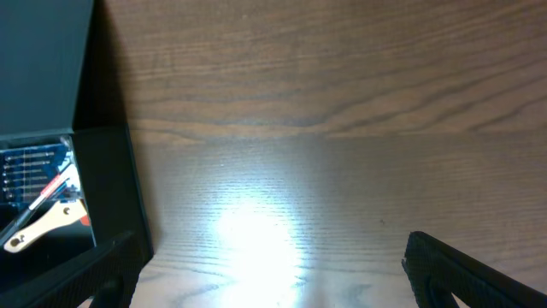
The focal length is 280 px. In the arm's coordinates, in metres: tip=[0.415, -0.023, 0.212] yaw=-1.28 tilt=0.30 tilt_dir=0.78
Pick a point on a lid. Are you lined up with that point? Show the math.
Lid: at (44, 26)
Spot straight below the gripper: (300, 151)
Gap right in the image ≈ -0.284 m
Gap up in the image ≈ 0.137 m
Image right, in the arm's axes = (cos(yaw), sin(yaw)) = (cos(-1.28), sin(-1.28)) = (0.287, -0.958)
Image up, in the arm's axes = (-sin(yaw), cos(yaw)) = (0.958, 0.287)
Move = gap right × image right + gap up × image up = -0.284 × (0.287, -0.958) + 0.137 × (0.958, 0.287) = (0.050, 0.311) m
New position = tip + move = (0.415, -0.023) + (0.050, 0.311) = (0.465, 0.288) m
Length of the move = √(0.050² + 0.311²) = 0.315 m
Lined up (within 0.02 m)? 0.315 ≥ 0.02, so no
